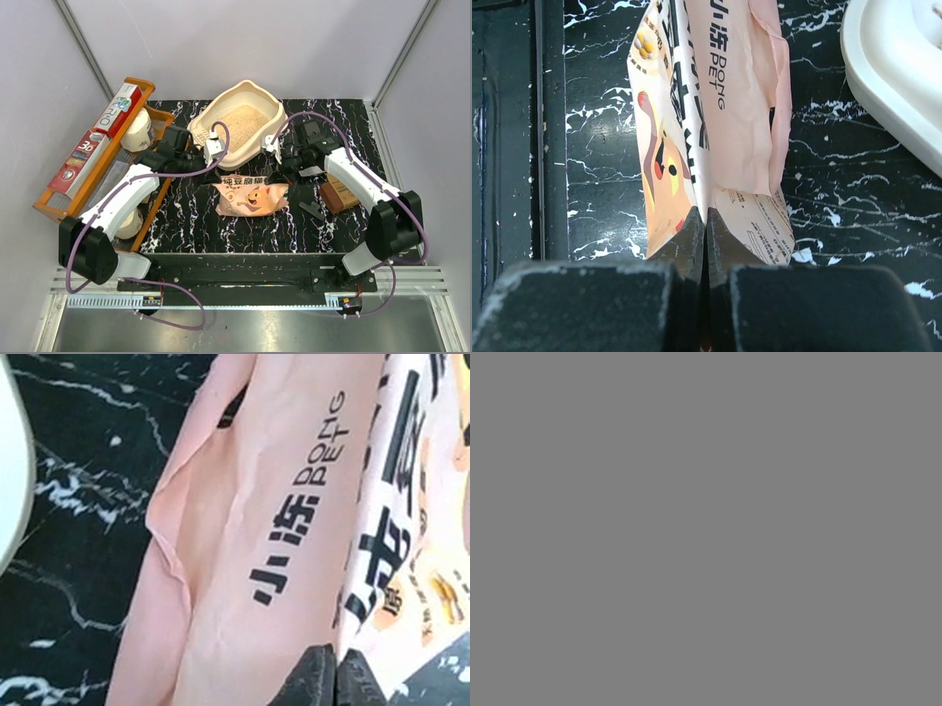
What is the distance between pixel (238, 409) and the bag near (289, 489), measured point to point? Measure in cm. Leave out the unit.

5.8

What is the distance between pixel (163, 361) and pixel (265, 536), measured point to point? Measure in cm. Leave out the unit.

18.6

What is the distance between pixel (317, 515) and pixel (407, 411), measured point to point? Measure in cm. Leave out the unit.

3.9

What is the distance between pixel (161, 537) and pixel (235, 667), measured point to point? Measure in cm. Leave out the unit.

6.3

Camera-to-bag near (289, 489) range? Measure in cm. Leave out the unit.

19.0

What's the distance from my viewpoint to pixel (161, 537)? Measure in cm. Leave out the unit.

21.9

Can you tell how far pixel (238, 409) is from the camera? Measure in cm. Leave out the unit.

23.7

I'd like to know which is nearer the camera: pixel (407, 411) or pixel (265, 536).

pixel (407, 411)

